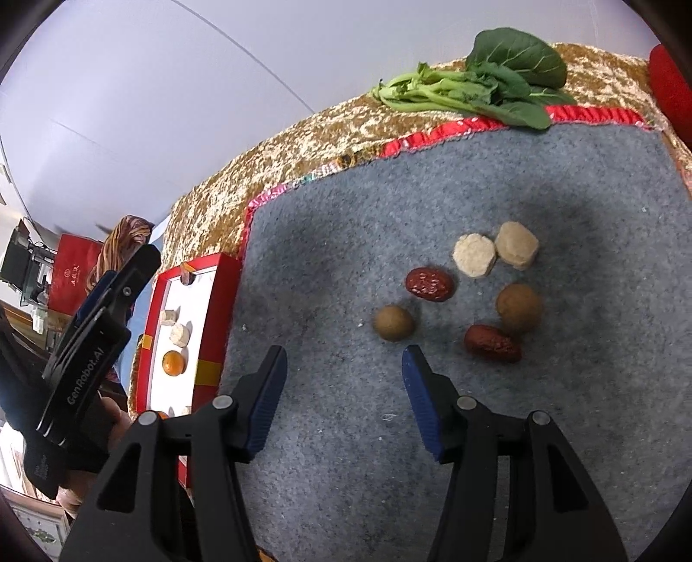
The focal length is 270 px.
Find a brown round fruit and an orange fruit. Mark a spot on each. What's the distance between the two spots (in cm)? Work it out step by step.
Brown round fruit: at (394, 323), depth ≈ 14.4 cm
Orange fruit: at (174, 362), depth ≈ 27.3 cm
Difference in the image plane ≈ 24.9 cm
Depth difference = 27.3 − 14.4 = 12.9 cm
Total distance = √(difference in the image plane² + depth difference²) = √(24.9² + 12.9²) = 28.0 cm
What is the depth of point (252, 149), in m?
0.358
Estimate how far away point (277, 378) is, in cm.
9.8
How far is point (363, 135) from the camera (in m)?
0.226
